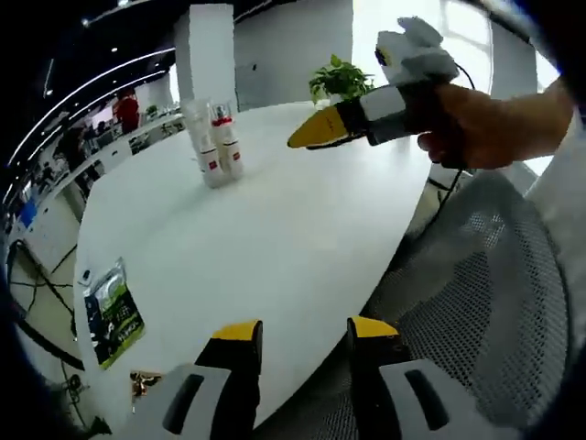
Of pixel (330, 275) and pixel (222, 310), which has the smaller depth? pixel (222, 310)
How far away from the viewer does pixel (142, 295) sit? 183mm
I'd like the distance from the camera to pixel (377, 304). 203mm
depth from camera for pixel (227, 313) 185mm
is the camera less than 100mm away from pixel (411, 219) nope
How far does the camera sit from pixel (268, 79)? 2353mm
